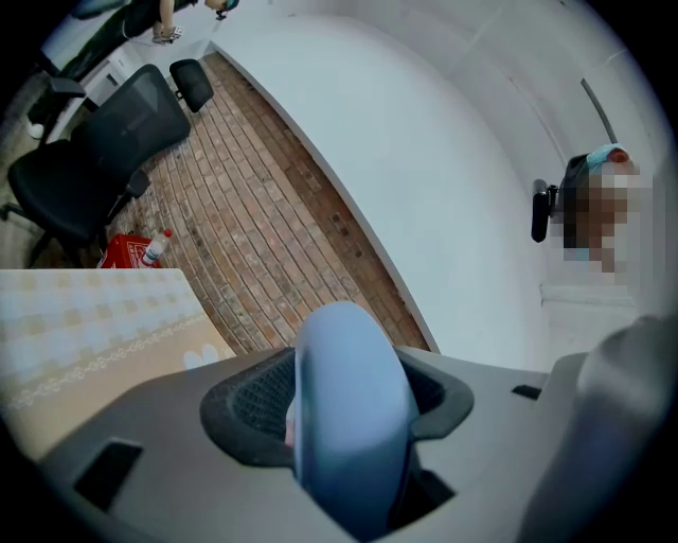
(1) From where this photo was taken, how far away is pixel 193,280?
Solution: 60.9 cm
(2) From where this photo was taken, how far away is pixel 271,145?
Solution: 69.2 cm
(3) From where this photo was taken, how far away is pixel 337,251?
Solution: 74.6 cm
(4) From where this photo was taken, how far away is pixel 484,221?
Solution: 63.8 cm
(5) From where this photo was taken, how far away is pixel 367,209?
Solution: 60.8 cm
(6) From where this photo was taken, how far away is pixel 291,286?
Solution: 70.0 cm
